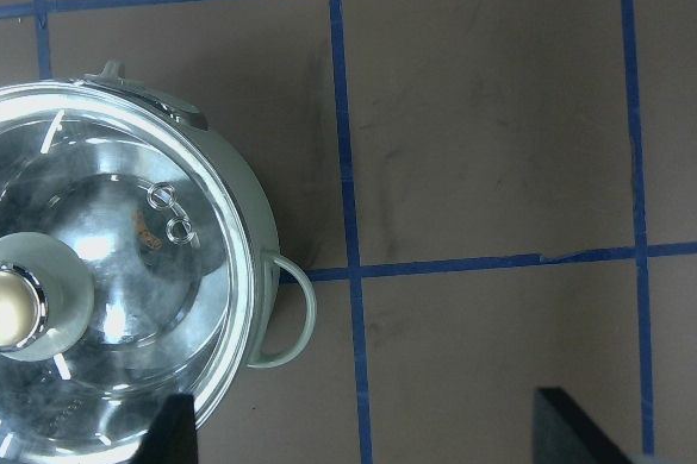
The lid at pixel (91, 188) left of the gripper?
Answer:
Yep.
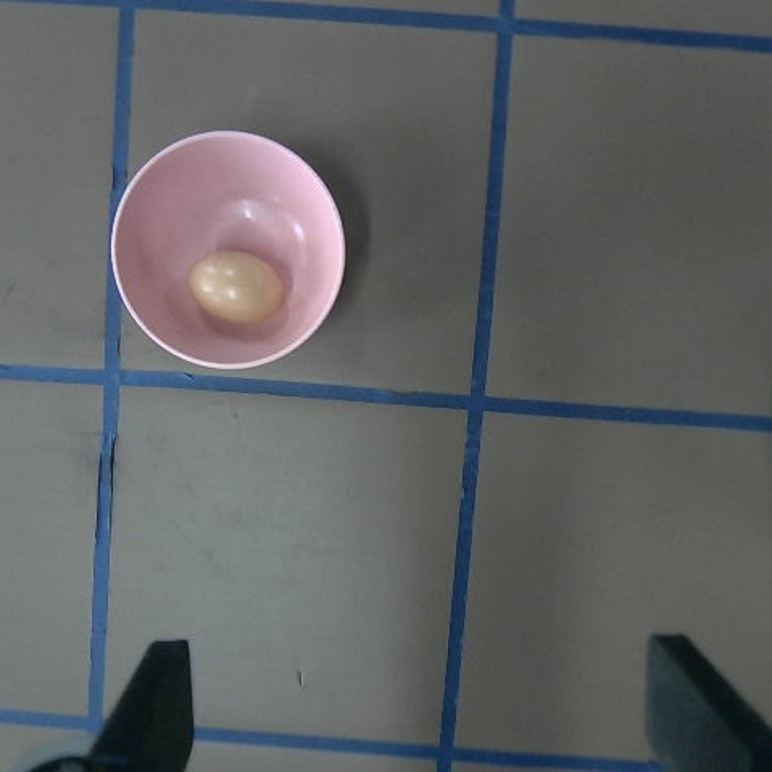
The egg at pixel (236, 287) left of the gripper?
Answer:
Yep.
